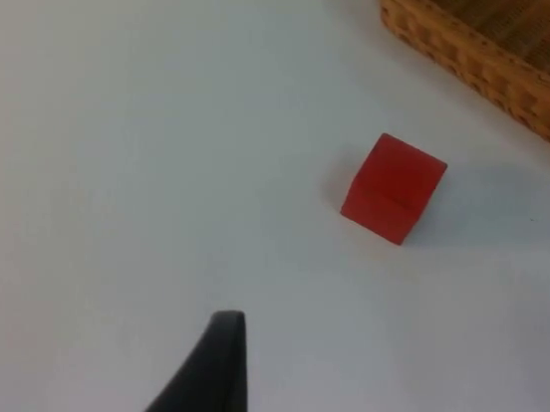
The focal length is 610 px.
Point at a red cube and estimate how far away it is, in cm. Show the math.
Position in the image: (394, 185)
Opposite edges: (370, 229), (414, 148)
Apparent size = √((414 − 370)² + (229 − 148)²) = 92 px
Real size ≈ 6.5 cm
Distance = focal length × real size / apparent size = 610 × 6.5 / 92 = 43.1 cm
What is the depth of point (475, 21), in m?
0.543
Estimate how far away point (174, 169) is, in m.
0.452
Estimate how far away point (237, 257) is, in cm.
42.0
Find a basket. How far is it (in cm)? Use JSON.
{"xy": [484, 3], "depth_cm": 55.5}
